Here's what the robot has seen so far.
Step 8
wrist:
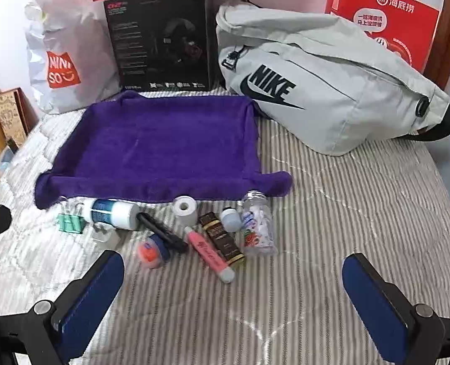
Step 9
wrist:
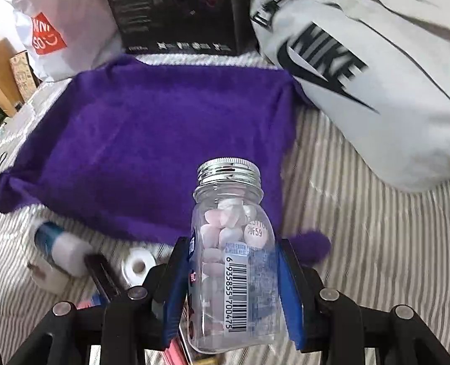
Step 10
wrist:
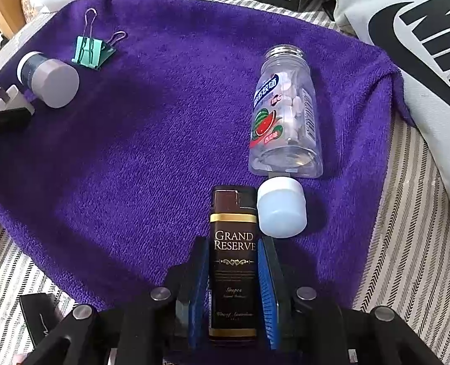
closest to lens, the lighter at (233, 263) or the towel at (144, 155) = the lighter
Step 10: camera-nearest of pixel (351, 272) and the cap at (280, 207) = pixel (351, 272)
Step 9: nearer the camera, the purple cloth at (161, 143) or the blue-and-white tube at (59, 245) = the blue-and-white tube
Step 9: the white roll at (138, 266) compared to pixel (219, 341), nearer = pixel (219, 341)
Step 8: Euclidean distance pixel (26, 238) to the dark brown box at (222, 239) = 315 mm
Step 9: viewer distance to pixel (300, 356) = 158 mm
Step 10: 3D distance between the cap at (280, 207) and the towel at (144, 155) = 87 mm
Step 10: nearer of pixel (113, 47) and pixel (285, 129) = pixel (285, 129)
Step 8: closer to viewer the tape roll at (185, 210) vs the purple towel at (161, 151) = the tape roll
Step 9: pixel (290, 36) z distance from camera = 239 mm
